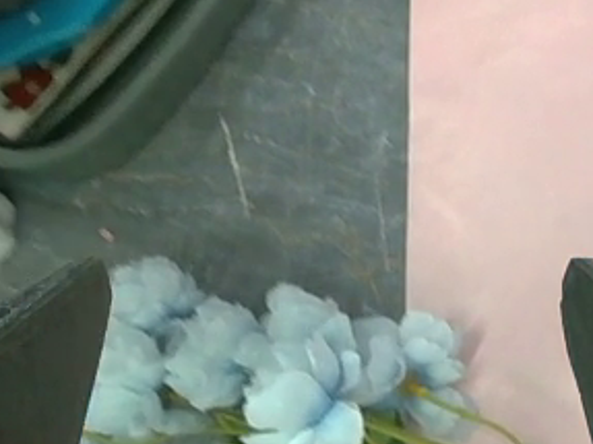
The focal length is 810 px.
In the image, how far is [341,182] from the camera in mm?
465

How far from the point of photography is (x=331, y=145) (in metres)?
0.476

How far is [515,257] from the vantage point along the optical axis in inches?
16.70

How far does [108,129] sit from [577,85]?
0.269 m

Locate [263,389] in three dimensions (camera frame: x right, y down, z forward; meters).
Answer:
(-0.014, 0.071, 0.353)

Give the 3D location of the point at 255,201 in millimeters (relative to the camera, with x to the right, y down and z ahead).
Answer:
(-23, -13, 473)

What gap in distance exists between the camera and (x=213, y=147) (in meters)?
0.494

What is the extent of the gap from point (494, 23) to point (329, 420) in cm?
26.7

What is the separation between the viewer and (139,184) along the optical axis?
0.495m

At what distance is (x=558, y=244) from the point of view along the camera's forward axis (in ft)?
1.381

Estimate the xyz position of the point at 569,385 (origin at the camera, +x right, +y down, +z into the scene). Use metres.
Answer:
(0.134, 0.080, 0.393)

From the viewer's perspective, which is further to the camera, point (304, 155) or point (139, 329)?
point (304, 155)

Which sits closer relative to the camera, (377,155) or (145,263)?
(145,263)

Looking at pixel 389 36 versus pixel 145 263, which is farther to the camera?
pixel 389 36

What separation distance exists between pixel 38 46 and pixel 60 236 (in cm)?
11.5

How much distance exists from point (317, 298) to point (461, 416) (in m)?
0.088

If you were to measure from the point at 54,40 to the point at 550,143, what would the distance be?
0.981 ft

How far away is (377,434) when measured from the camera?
0.381 meters

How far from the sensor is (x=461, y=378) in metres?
0.406

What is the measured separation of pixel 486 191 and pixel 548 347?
9.2 cm

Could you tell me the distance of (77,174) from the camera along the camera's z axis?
0.486 metres
